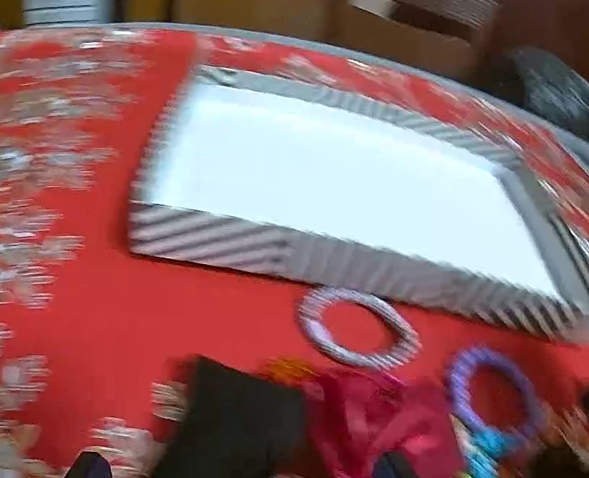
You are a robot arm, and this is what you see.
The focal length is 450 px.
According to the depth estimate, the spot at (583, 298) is 30.3 centimetres from the camera.
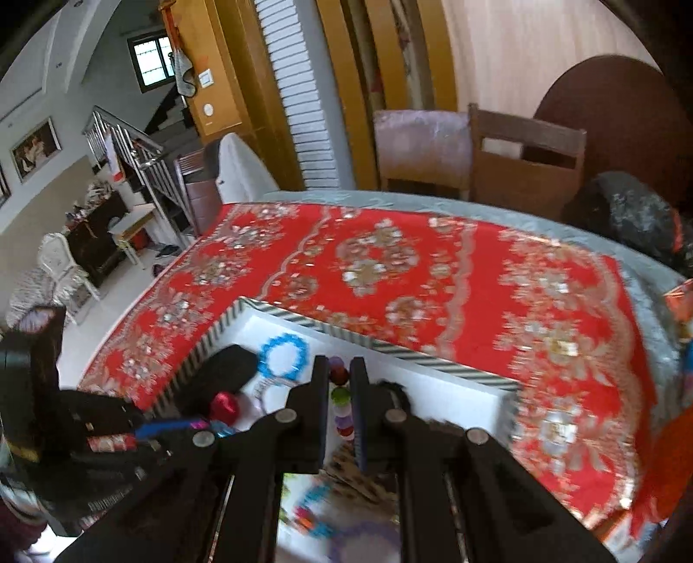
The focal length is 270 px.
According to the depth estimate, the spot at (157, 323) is 38.8 centimetres from the camera.
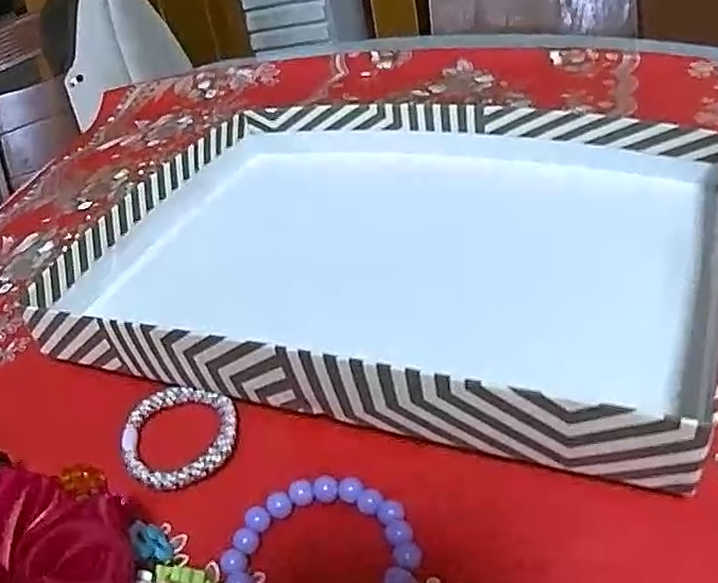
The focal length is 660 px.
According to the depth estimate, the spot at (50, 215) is 52.4 centimetres from the camera.
